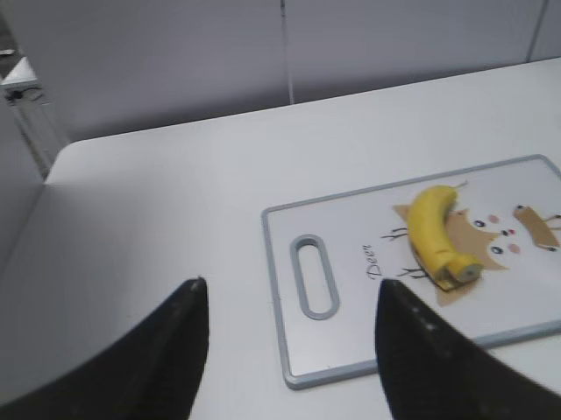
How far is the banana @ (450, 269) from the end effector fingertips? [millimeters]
~342 mm

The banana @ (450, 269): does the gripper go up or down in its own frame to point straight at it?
down

